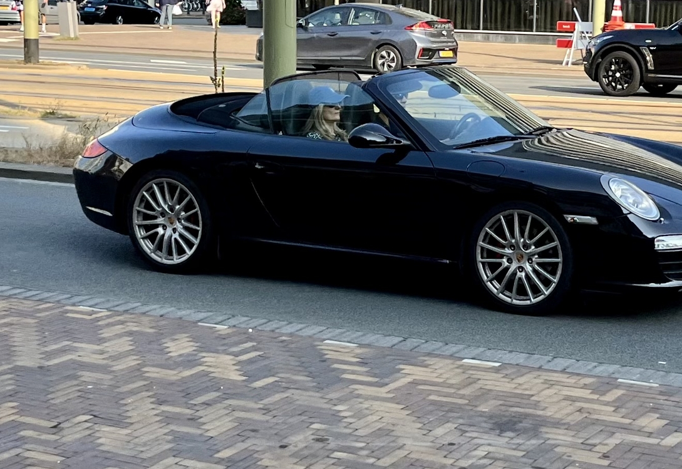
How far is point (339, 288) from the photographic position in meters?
8.31

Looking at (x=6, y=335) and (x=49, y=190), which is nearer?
(x=6, y=335)

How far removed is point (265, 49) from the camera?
429 inches

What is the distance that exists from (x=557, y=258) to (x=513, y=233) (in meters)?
0.29

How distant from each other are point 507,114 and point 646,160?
0.99 metres

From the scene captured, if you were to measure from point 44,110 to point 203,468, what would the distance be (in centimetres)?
1376

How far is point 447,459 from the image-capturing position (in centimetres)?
521

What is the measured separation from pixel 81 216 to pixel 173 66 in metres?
17.4

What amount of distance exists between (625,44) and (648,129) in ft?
17.7

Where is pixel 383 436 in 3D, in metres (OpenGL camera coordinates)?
(0.17, -0.82, -5.47)

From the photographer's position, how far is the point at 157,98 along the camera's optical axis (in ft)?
66.2

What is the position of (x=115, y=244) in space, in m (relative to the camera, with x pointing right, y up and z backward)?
(-1.61, -0.07, -9.73)

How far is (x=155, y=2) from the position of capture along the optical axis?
7628 centimetres

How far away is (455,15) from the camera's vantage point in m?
40.2

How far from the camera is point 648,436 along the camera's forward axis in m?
5.45

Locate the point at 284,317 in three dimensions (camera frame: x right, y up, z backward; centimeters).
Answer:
(-32, -46, -756)

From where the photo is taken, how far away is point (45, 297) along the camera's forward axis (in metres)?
8.02

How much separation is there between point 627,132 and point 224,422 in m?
11.4

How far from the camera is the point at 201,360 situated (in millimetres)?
6609
